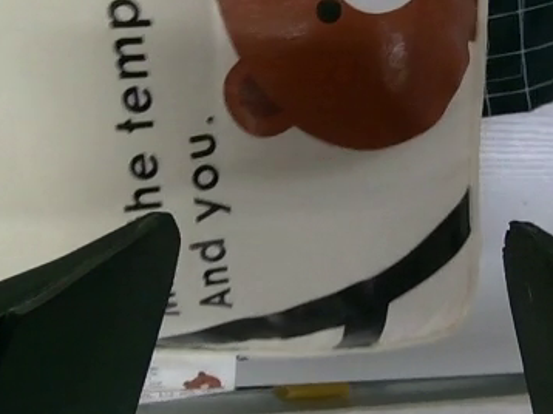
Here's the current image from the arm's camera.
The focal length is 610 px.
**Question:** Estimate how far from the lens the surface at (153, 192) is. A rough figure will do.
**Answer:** 18 cm

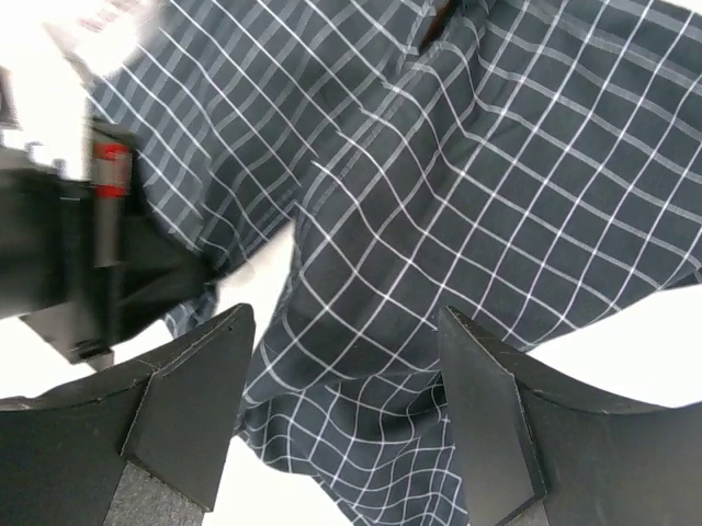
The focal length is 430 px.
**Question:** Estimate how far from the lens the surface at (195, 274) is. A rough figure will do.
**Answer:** 25 cm

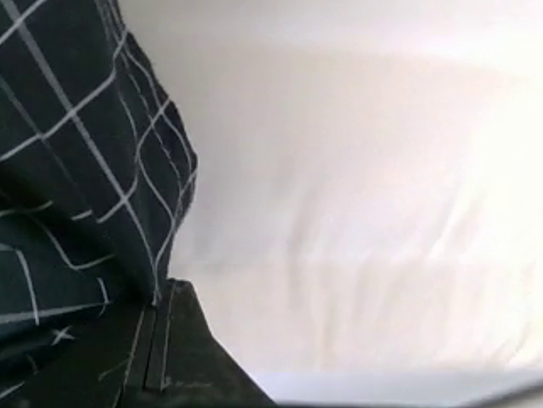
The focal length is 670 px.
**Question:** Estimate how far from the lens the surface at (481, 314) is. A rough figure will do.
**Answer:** 41 cm

